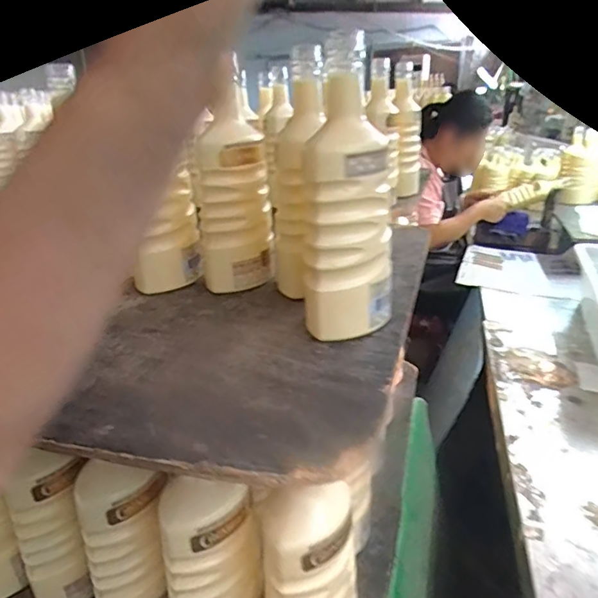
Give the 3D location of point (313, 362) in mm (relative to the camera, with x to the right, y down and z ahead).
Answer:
(12, 55, 425)

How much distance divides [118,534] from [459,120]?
4.883ft

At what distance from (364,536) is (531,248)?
140.1 centimetres

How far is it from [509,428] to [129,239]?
2.269ft

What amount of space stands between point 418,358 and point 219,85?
5.003 feet

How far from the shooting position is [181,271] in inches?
23.26

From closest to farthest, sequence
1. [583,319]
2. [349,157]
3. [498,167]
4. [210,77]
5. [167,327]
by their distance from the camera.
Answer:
[210,77] → [349,157] → [167,327] → [583,319] → [498,167]

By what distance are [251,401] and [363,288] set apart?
142mm

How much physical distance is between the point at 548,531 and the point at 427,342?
1.136 metres

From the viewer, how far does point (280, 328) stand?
1.579ft

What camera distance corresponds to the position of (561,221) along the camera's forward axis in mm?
1609

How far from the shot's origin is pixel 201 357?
438mm

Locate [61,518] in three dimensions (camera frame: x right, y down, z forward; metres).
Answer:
(-0.224, 0.207, 0.467)

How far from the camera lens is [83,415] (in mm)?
368

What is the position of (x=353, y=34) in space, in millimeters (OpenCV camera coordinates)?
(105, -513, 962)

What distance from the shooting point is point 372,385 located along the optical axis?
15.14 inches

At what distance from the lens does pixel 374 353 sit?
42.5 centimetres

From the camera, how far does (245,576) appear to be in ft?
1.419

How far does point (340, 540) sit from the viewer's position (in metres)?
0.386

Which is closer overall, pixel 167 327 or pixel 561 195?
pixel 167 327

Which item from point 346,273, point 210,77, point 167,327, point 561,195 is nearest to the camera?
point 210,77

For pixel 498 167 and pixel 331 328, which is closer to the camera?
pixel 331 328

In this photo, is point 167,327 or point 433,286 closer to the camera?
point 167,327
